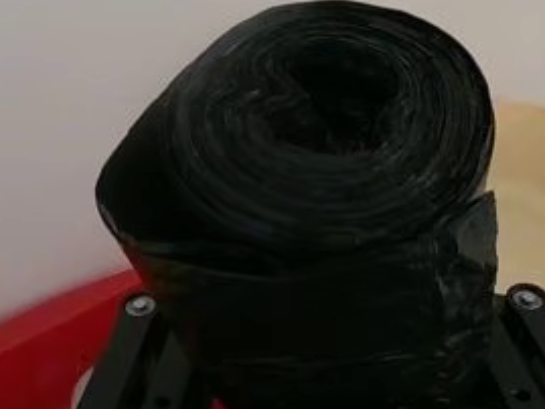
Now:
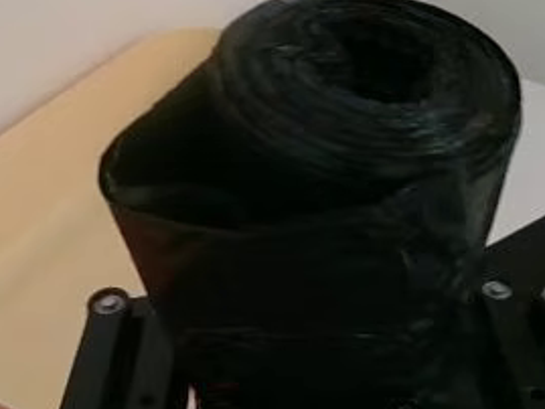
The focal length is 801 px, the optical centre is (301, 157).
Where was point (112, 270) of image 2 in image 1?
hidden
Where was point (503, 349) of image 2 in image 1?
on the gripper
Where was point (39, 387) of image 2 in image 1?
out of view
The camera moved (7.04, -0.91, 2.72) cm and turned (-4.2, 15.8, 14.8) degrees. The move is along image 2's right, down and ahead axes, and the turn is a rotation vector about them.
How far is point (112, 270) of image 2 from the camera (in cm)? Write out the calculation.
Match in image 1: hidden, so can't triangulate
Depth ≈ 52.2 cm
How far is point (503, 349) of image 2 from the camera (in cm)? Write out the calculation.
Match in image 1: it moves with the camera, so can't triangulate
Depth ≈ 14.1 cm
